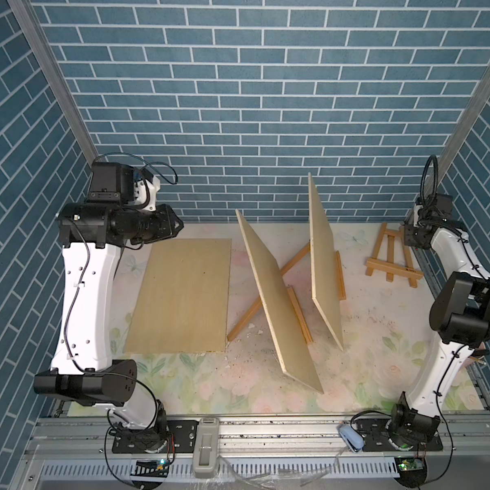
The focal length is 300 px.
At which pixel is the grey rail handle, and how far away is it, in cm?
(207, 447), 72.1 cm
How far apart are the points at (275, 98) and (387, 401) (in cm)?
91.4
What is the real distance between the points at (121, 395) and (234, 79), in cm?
81.0
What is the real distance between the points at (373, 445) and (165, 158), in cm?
104.2
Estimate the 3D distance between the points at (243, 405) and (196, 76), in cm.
91.1
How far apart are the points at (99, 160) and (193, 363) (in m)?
0.745
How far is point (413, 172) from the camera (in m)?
1.096
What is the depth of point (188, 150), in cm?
101.8
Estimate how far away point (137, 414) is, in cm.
57.6
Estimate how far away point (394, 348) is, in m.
0.905
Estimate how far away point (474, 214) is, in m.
0.918
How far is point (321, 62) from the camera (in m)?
0.807
